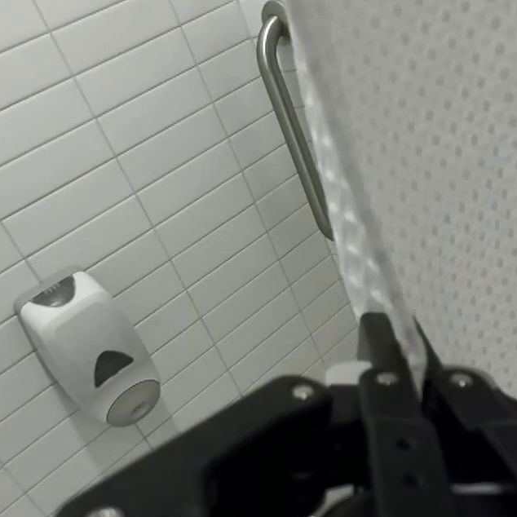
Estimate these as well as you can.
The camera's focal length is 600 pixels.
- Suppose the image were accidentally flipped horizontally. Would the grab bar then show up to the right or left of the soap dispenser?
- Left.
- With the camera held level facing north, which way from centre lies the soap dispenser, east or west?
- West.
